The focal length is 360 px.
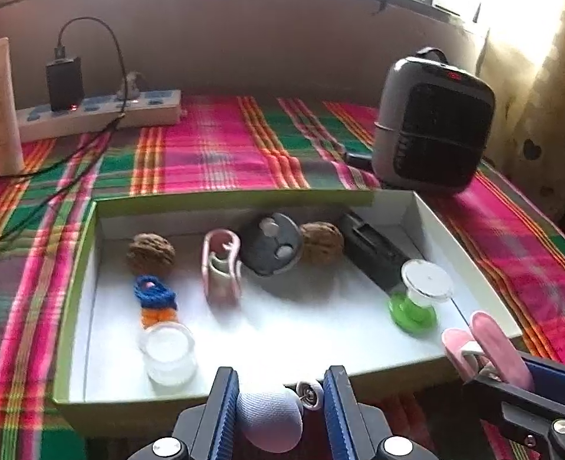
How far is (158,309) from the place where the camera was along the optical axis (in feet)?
0.597

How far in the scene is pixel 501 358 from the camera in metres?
0.119

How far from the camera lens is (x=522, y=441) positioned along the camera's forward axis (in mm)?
92

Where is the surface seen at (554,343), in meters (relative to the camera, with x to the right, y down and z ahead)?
(0.215, 0.080, 0.217)

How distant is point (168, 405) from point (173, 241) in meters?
0.140

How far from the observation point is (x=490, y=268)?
27.6cm

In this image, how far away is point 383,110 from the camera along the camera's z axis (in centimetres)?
32.5

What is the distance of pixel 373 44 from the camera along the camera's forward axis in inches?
23.54

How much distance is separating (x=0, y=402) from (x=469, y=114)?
0.423m

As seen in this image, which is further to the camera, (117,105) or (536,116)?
(536,116)

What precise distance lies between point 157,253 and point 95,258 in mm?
45

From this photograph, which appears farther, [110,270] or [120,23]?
[120,23]

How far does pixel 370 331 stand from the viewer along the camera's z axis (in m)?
0.207

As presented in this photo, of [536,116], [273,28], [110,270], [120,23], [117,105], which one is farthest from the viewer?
[536,116]

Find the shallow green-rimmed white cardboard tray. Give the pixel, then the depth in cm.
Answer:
[77,296], 16.4 cm

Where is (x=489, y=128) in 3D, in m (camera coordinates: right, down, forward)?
(0.207, -0.110, 0.317)

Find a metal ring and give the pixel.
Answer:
(309, 395)

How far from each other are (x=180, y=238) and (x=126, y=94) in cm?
26.0

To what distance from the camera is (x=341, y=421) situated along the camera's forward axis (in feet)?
0.274
